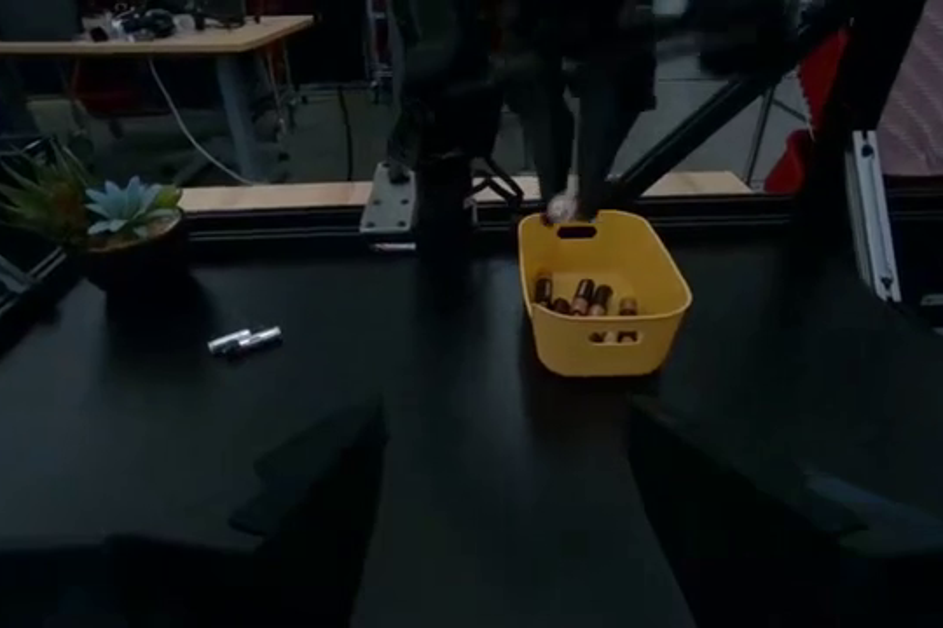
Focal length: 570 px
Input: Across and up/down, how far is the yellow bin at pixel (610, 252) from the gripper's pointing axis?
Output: Right by 12.1 centimetres, then down by 5.4 centimetres.
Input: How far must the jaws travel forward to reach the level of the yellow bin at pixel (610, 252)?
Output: 37.0 centimetres.
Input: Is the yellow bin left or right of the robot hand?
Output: Right.
